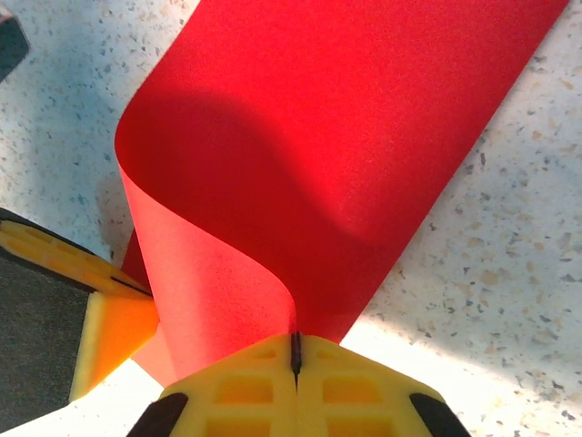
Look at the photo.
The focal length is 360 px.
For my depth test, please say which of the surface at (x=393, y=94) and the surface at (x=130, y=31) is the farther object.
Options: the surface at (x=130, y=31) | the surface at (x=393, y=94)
the surface at (x=130, y=31)

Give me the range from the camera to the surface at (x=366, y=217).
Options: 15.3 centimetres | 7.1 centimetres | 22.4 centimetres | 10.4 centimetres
10.4 centimetres

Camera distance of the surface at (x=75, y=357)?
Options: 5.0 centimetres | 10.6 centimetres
10.6 centimetres

